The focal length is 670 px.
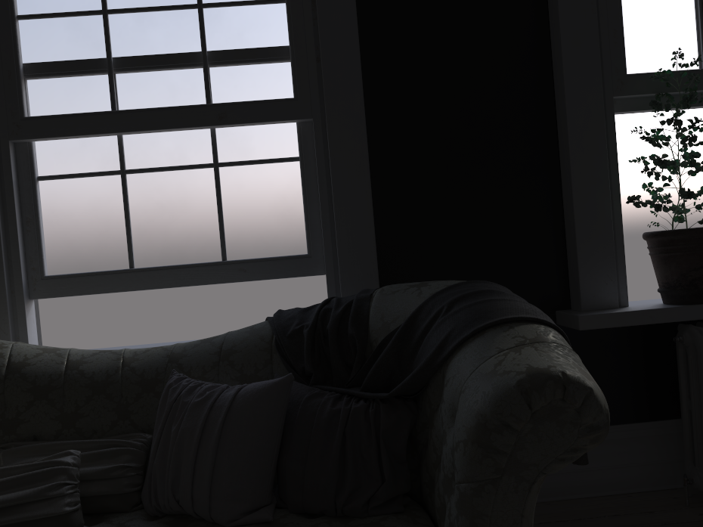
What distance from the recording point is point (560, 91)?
3156 mm

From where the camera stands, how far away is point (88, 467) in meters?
2.27

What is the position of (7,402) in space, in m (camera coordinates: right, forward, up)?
(-1.26, 2.47, -0.51)

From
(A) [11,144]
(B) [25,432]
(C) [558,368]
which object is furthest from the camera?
(A) [11,144]

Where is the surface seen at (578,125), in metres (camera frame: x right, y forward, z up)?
(1.05, 3.10, 0.64)

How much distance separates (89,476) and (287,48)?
78.7 inches

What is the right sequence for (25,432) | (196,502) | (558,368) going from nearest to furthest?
1. (558,368)
2. (196,502)
3. (25,432)

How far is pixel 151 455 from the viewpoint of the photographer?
2243 mm

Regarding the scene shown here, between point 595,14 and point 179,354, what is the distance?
2394 millimetres

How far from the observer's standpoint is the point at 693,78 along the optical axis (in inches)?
115

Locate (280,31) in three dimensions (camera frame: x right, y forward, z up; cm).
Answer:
(-33, 311, 107)

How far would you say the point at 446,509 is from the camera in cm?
177

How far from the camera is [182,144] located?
3.15 metres

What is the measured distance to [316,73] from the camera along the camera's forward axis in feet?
10.1

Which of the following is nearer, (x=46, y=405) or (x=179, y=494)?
(x=179, y=494)

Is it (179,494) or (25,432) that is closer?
(179,494)

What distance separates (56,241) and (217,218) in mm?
746

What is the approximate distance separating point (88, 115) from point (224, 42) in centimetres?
70

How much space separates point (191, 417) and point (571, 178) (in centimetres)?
201

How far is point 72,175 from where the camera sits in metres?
3.12

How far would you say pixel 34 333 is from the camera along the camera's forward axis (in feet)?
10.2

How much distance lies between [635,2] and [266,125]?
6.01 feet
